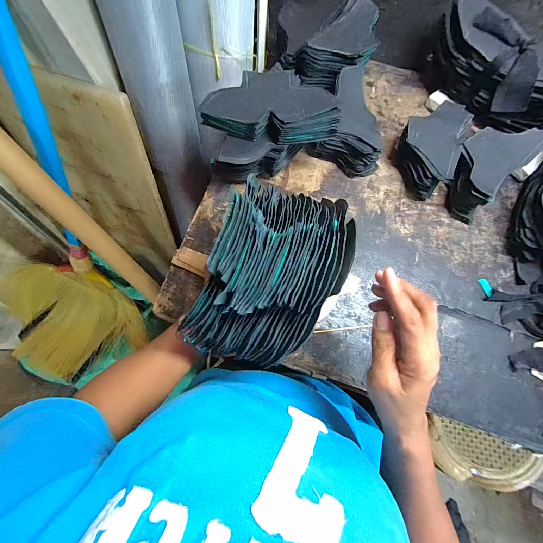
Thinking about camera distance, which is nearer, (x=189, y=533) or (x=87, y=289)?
(x=189, y=533)

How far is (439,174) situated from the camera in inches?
15.47

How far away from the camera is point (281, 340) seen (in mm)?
253

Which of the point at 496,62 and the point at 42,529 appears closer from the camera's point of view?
the point at 42,529

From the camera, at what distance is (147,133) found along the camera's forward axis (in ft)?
1.565

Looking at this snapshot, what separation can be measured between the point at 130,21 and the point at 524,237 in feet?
2.103

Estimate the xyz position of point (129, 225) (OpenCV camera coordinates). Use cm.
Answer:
(-37.1, -11.9, 68.1)

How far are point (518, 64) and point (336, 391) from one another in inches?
22.61

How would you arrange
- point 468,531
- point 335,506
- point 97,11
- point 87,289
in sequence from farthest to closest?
point 468,531 > point 87,289 > point 97,11 > point 335,506

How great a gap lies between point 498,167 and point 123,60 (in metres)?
0.589

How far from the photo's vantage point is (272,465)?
210 millimetres

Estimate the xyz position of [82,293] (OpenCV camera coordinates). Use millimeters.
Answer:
(-535, 61, 738)

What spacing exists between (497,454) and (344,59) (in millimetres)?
914

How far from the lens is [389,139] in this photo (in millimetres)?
483

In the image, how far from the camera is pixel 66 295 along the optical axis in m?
0.784

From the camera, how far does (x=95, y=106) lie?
412 millimetres

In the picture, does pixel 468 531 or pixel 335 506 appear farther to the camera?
pixel 468 531

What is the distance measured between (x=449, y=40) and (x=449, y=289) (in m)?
0.413

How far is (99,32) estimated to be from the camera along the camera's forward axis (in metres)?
0.376

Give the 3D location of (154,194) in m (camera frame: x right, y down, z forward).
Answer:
(-0.245, -0.162, 0.545)

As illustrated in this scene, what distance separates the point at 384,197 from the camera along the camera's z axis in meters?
0.450

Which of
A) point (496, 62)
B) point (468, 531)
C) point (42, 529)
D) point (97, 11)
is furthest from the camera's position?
point (468, 531)

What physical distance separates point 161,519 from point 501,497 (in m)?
1.420
